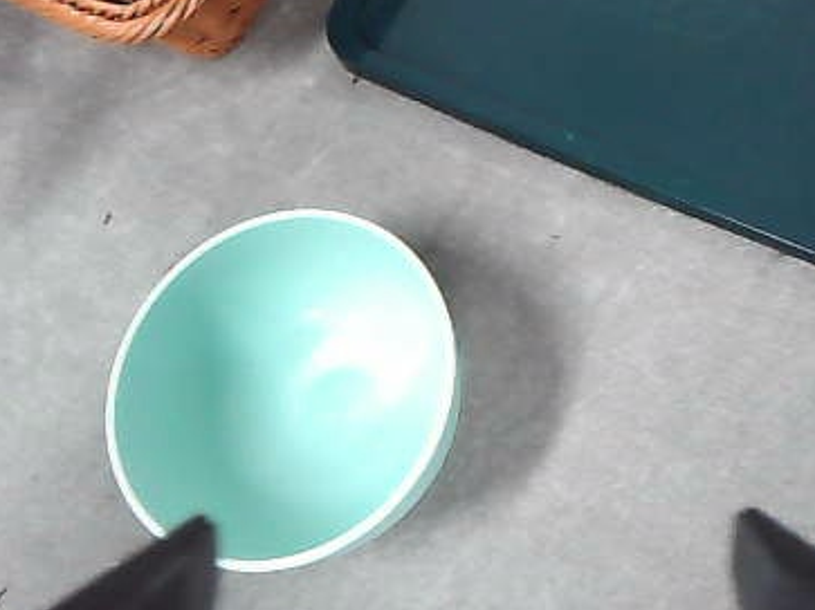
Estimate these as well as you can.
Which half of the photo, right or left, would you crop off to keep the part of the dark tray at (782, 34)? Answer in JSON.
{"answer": "left"}
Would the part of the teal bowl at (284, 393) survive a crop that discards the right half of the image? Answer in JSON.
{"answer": "yes"}
